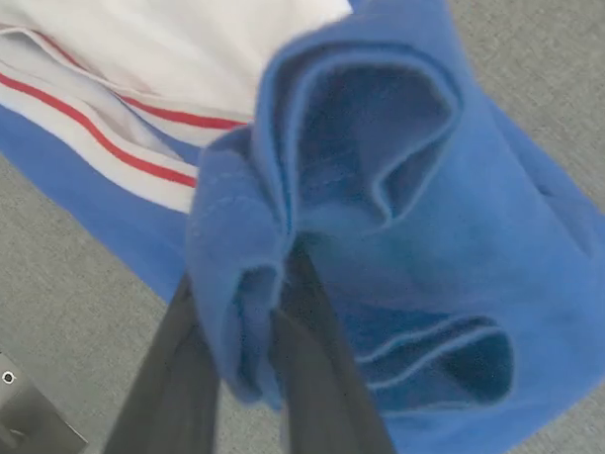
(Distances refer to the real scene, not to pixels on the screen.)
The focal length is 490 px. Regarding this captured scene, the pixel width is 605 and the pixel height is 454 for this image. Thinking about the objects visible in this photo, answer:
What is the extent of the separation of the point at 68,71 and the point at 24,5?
32mm

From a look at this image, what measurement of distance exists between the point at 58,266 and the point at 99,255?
22 mm

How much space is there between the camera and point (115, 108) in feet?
0.603

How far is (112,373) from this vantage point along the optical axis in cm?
21.9

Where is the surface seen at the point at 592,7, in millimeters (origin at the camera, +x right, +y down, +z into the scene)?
(104, -79, 181)

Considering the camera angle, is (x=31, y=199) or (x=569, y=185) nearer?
(x=569, y=185)

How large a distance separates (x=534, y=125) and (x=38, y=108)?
0.194 meters

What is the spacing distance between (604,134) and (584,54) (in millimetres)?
29

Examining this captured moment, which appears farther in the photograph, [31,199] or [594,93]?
[31,199]

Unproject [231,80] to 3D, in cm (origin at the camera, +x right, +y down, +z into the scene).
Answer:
(-2.6, -5.4, 17.4)

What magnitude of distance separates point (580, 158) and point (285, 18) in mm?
117

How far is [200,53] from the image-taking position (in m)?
0.174

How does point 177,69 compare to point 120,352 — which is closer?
point 177,69

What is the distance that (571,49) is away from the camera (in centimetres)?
18.3

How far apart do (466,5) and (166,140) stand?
12.3 centimetres

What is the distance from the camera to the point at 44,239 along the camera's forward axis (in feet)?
0.687

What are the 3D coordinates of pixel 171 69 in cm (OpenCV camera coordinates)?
(-4.9, -6.0, 17.6)

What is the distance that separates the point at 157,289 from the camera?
0.678ft

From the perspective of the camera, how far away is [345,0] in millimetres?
171

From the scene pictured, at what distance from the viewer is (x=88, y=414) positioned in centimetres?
22.7

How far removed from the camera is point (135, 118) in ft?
0.602
